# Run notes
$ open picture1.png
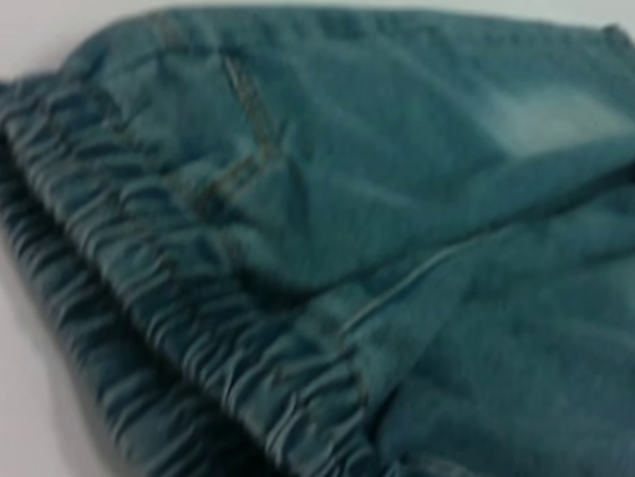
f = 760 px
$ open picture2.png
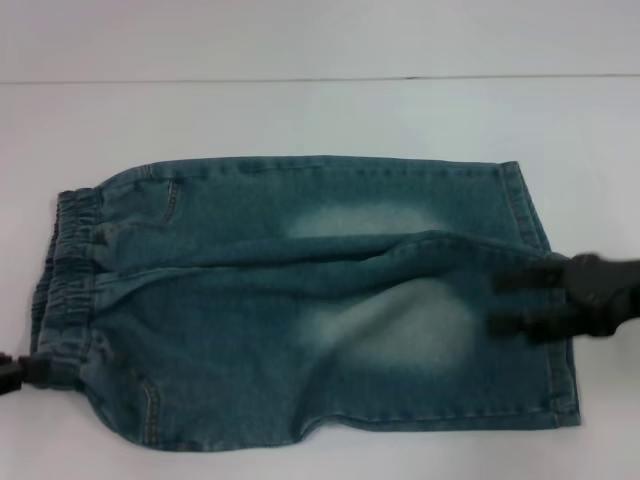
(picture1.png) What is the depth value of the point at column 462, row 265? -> Roughly 11.8 in.
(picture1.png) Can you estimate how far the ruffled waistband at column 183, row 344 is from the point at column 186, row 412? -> Roughly 0.8 in.
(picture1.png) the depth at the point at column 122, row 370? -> Roughly 8.7 in.
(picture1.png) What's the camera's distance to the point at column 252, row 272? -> Roughly 9.8 in.
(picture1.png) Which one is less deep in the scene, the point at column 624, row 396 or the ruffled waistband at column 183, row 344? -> The ruffled waistband at column 183, row 344.
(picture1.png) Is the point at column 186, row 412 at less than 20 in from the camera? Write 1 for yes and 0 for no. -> 1
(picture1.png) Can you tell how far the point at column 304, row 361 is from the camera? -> Roughly 9.2 in.
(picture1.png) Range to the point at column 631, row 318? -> Roughly 13.5 in.
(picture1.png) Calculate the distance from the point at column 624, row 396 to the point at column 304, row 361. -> Roughly 5.9 in.
